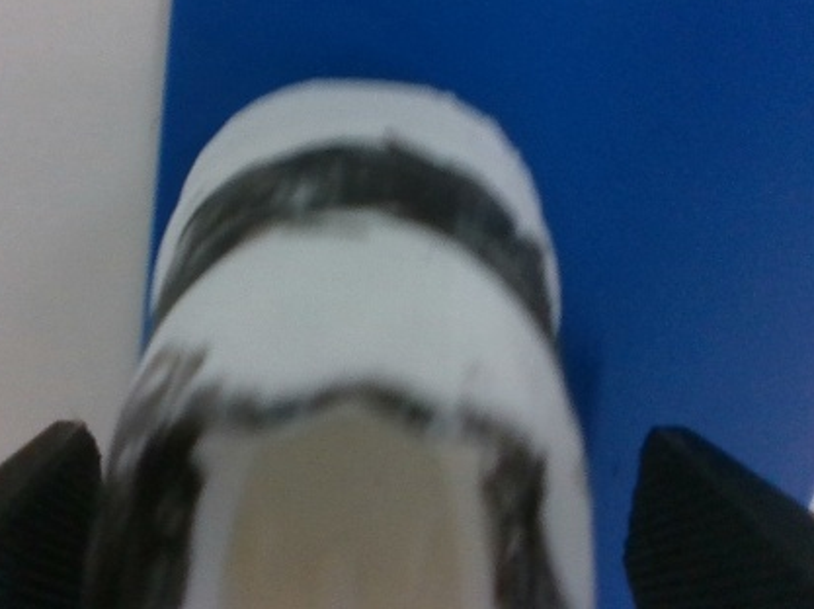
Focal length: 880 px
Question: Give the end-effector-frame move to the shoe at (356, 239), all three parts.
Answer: 2 mm to the left, 41 mm up and 12 mm back in the gripper frame.

